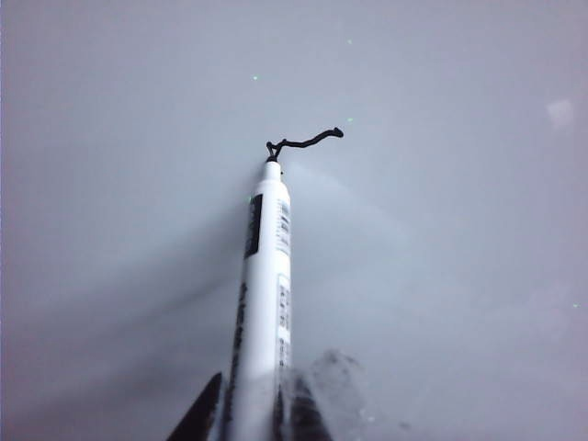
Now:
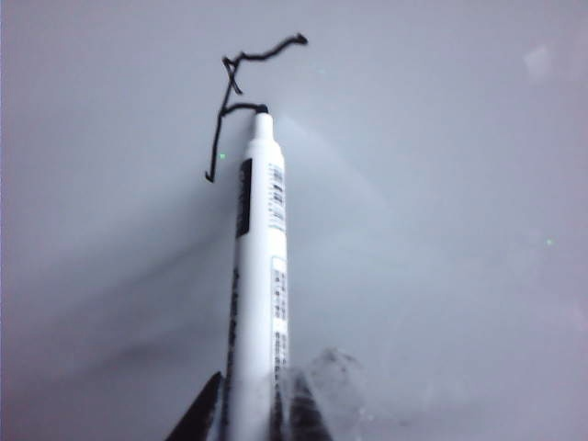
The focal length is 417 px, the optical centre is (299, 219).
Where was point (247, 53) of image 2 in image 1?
[289, 141]
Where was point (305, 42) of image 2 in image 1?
[341, 135]
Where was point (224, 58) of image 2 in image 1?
[268, 143]
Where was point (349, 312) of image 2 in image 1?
[373, 383]
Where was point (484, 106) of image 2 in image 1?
[505, 204]
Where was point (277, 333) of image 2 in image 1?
moved
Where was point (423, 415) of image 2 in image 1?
out of view
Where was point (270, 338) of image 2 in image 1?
moved
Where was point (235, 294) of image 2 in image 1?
on the gripper
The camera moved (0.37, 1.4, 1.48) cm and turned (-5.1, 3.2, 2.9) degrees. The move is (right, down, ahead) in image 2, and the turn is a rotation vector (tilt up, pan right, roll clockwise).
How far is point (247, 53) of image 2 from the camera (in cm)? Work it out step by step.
In image 1: (289, 141)
Lens distortion: small
Corrected for the turn = (289, 141) rotated by (5.1, -3.2, -2.9) degrees = (260, 103)
Shift in y = 103 - 53 = 50 px
Pixels from centre = 103 - 219 = -116 px
Depth = (focal length × move down - pixels from centre × move ahead) / shift = (417 × 1.4 - (-116) × 1.48) / 50 = (583.8 - (-171.68)) / 50 = 755.48 / 50 = 15.1 cm
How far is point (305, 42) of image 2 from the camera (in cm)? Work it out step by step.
In image 1: (341, 135)
Lens distortion: small
Corrected for the turn = (341, 135) rotated by (5.1, -3.2, -2.9) degrees = (313, 94)
Shift in y = 94 - 42 = 52 px
Pixels from centre = 94 - 219 = -125 px
Depth = (focal length × move down - pixels from centre × move ahead) / shift = (417 × 1.4 - (-125) × 1.48) / 52 = (583.8 - (-185)) / 52 = 768.8 / 52 = 14.8 cm
